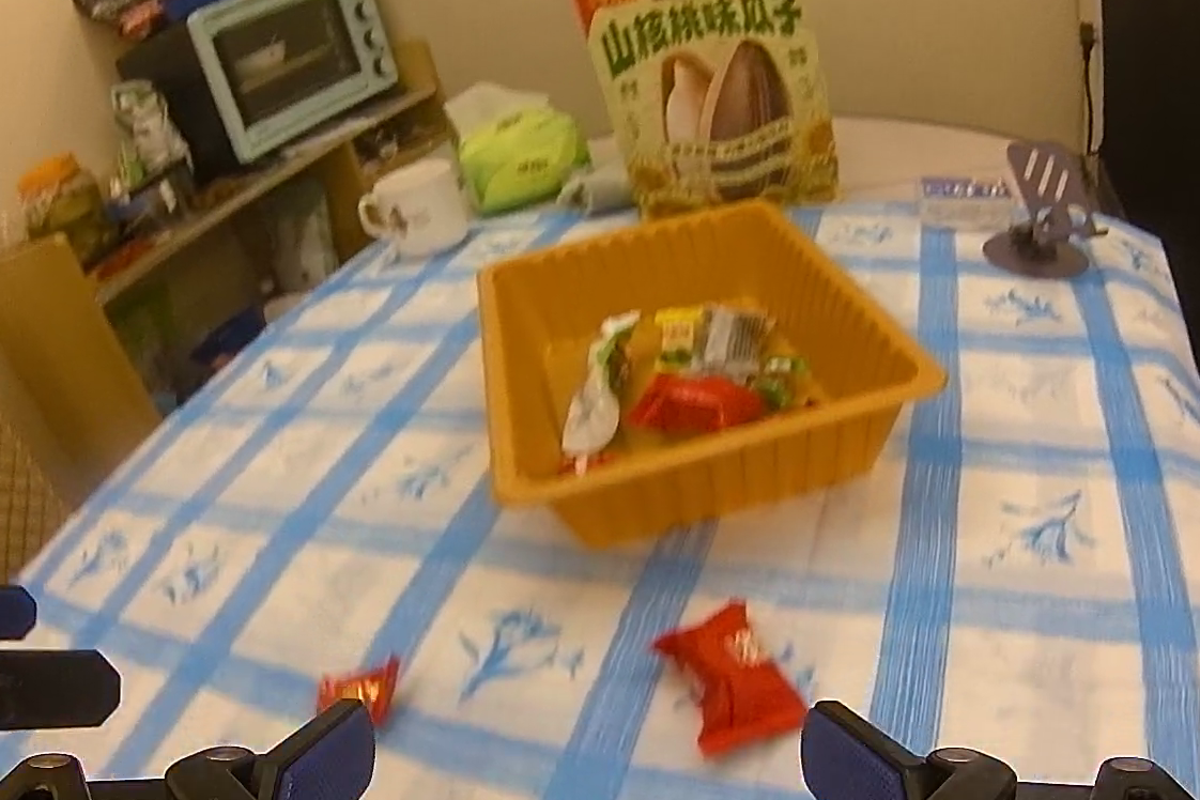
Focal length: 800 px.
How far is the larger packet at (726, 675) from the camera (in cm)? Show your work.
True span: about 5.6 cm
Edges: (699, 620), (761, 744)
Apparent span = sqrt((761 - 699)^2 + (744 - 620)^2) = 139 px
Depth = focal length * true span / apparent span = 800 * 5.6 / 139 = 32.2 cm
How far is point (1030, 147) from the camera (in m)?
0.482
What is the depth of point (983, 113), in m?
1.077
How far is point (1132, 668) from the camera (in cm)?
27.6
